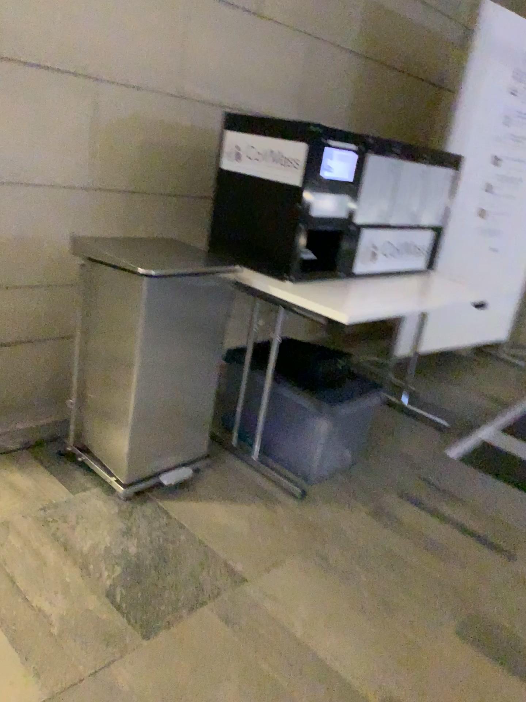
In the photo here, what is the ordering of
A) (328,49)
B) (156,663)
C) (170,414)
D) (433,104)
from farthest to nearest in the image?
(433,104) → (328,49) → (170,414) → (156,663)

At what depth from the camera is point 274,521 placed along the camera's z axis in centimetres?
192

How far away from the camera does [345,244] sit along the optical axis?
6.74ft

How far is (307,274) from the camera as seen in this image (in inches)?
81.0

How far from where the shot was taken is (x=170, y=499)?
1940 millimetres

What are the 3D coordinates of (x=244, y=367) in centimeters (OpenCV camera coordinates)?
(-7, 10, 235)

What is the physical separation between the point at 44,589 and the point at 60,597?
0.05 m

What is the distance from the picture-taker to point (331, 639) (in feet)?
4.84

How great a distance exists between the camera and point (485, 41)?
120 inches

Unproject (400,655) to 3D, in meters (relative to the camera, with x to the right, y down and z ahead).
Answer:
(0.35, 0.79, 1.46)

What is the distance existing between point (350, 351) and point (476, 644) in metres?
2.33

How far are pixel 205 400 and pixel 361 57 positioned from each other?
2082 mm

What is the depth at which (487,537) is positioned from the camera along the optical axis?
6.63ft

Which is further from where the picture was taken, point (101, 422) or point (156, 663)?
point (101, 422)

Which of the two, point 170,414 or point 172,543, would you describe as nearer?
point 172,543

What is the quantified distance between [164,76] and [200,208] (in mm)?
574

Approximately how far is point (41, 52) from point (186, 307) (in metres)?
1.02

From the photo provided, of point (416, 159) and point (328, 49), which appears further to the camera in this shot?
point (328, 49)

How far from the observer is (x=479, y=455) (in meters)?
2.59

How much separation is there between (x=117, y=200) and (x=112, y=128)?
0.27m

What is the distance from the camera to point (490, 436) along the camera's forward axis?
278 cm

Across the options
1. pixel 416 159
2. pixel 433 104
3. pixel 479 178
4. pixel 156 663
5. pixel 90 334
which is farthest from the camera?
pixel 433 104

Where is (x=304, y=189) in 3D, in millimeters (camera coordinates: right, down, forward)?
(137, -503, 1895)
